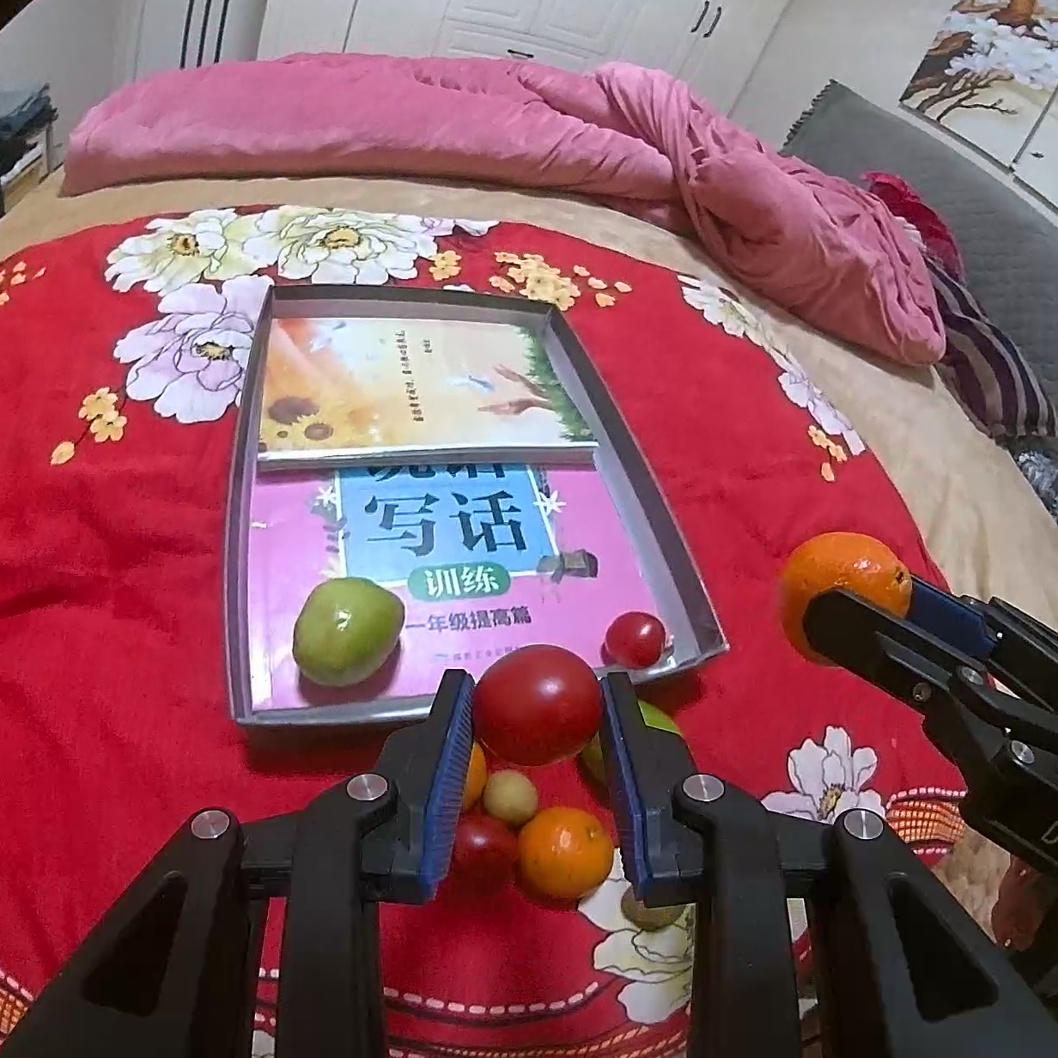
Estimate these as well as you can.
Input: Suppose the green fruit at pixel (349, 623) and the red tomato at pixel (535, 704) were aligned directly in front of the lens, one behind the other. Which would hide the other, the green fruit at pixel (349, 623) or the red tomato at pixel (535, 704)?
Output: the red tomato
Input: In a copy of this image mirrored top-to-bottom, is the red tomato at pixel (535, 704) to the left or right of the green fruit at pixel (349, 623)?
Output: right
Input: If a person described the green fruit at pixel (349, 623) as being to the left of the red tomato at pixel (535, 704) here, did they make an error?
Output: no
